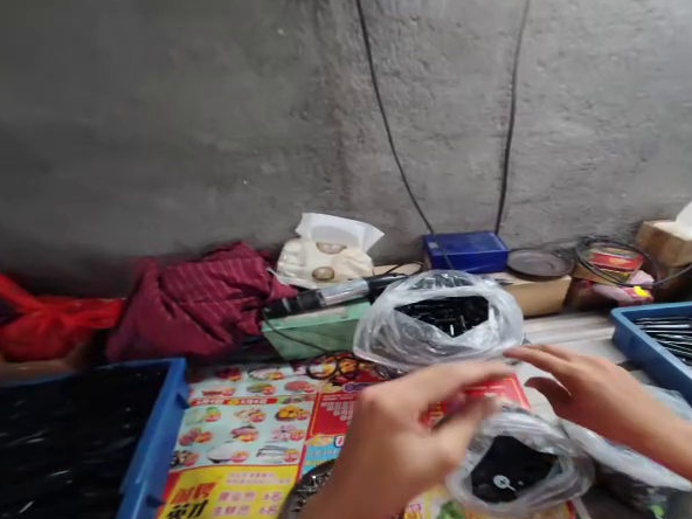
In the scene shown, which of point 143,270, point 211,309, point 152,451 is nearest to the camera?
point 152,451

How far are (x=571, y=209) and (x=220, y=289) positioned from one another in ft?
2.022

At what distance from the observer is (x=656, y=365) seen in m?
0.421

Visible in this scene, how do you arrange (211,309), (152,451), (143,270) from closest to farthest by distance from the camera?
(152,451) < (211,309) < (143,270)

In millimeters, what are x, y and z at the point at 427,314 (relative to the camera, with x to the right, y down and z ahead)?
(110, 98, 485)

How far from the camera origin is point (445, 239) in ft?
2.177

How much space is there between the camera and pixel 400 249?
2.262 feet

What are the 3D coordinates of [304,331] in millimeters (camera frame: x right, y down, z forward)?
(-58, 141, 551)

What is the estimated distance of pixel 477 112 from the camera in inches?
21.76

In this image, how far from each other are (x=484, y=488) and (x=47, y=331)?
660 mm

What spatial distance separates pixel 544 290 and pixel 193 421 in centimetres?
57.9

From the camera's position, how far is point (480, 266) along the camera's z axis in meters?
0.605

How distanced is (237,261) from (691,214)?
770 millimetres

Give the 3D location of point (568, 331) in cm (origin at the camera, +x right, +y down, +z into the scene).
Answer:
(37.5, 15.9, 54.8)

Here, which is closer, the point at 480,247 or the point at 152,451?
the point at 152,451

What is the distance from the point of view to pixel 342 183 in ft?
2.036

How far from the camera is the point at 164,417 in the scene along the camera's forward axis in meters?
0.448

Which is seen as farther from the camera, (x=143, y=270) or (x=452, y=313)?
(x=143, y=270)

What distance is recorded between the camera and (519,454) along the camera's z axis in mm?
347

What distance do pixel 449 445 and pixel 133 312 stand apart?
0.507 metres

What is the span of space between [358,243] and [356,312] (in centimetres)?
16.9

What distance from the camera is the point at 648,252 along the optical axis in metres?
0.612

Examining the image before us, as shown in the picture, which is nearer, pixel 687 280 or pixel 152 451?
pixel 152 451
